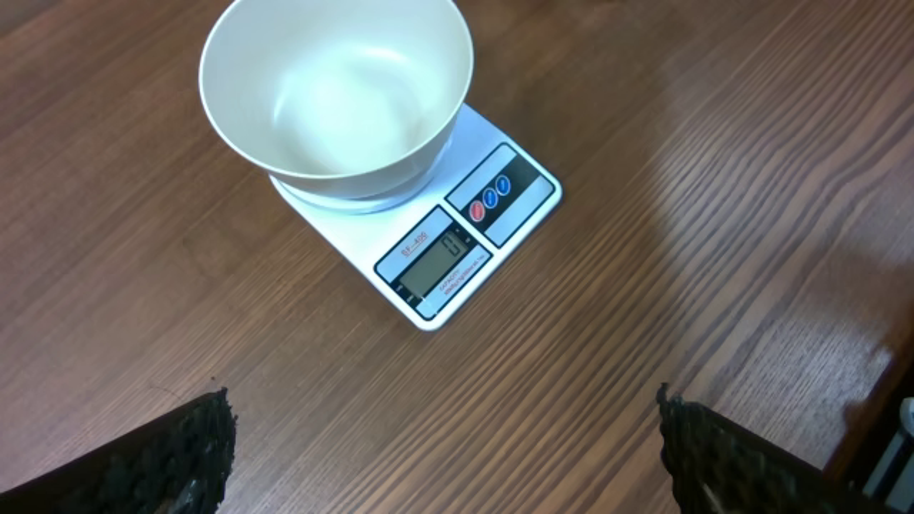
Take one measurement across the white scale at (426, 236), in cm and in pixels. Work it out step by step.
Physical span ≈ 15.0 cm
Edges: (348, 261), (484, 120)
Span in pixels = √((484 - 348)² + (261 - 120)²) = 196 px
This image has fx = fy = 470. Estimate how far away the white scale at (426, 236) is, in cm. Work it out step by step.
Depth = focal length × physical span / span in pixels = 470 × 15.0 / 196 = 36.0 cm
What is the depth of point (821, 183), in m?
0.372
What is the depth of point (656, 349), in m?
0.329
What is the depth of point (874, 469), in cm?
30.1
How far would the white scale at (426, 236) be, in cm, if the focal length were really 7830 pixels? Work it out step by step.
Depth = focal length × physical span / span in pixels = 7830 × 15.0 / 196 = 599.2 cm
